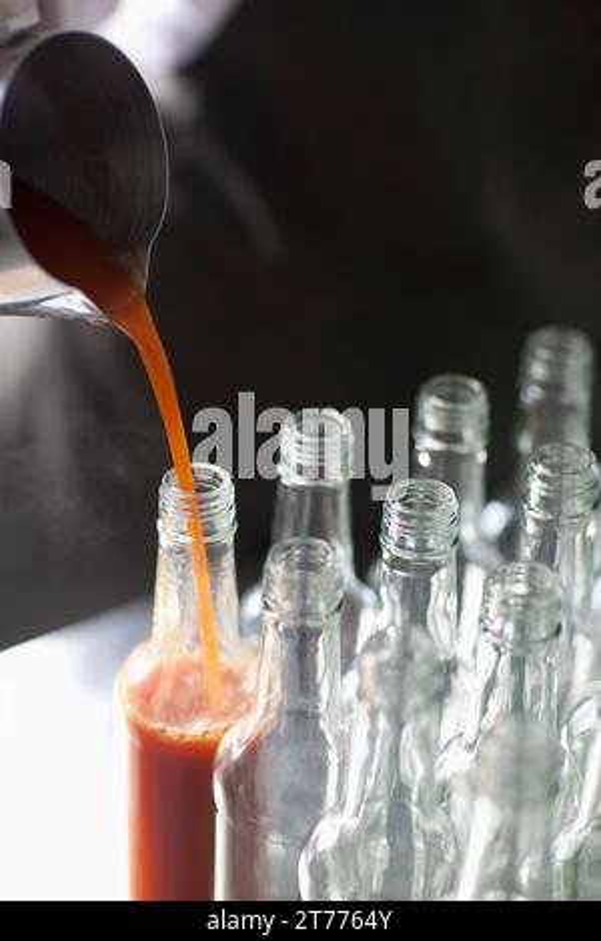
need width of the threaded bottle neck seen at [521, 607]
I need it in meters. 0.026 m.
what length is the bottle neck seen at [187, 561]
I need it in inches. 2.7 in.
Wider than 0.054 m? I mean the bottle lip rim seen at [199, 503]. No.
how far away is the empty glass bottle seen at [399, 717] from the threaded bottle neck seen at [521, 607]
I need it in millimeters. 57 mm.
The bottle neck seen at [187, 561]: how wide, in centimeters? 2.9 cm.
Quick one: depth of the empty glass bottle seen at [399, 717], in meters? 0.785 m.
